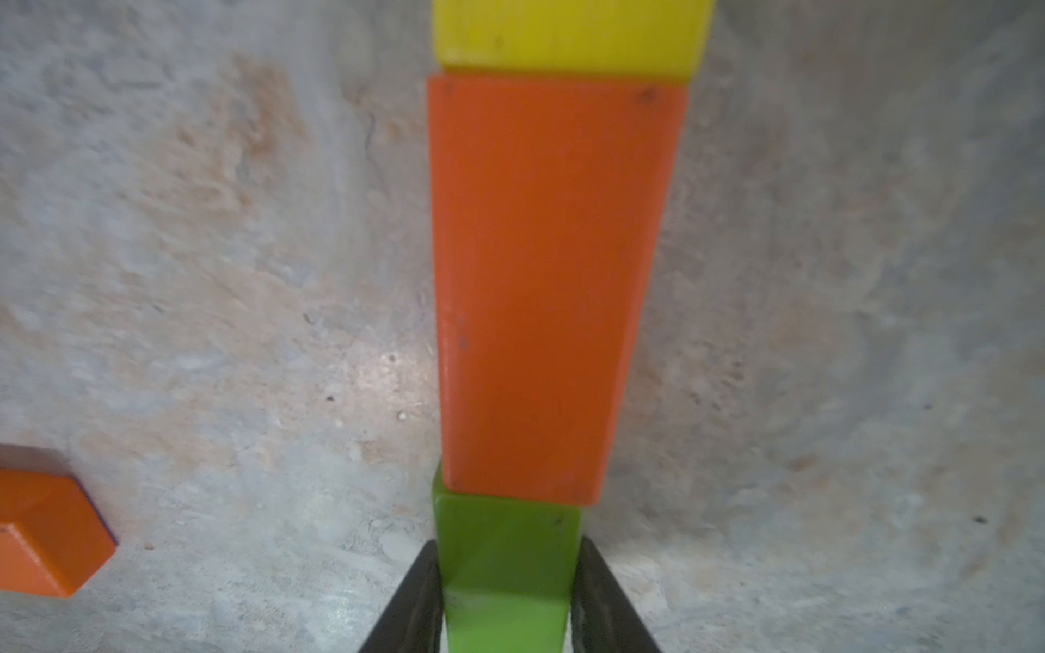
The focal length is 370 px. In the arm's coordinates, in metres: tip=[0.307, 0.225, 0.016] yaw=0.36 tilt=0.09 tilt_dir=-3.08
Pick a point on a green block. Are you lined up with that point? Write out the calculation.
Green block: at (509, 542)
Going straight down, the gripper lands at: (509, 554)
Gap right in the picture ≈ 0.002 m
Gap up in the picture ≈ 0.022 m
Picture right, in the arm's axes = (cos(yaw), sin(yaw)) = (cos(0.36), sin(0.36)) = (0.936, 0.352)
Picture up, in the arm's axes = (-sin(yaw), cos(yaw)) = (-0.352, 0.936)
Move = gap right × picture right + gap up × picture up = 0.002 × (0.936, 0.352) + 0.022 × (-0.352, 0.936) = (-0.006, 0.021) m
Target = tip + move = (0.307, 0.225) + (-0.006, 0.021) = (0.301, 0.246) m
Length of the move = √((-0.006)² + 0.021²) = 0.022 m
Lined up (within 0.02 m)? 0.022 ≥ 0.02, so no
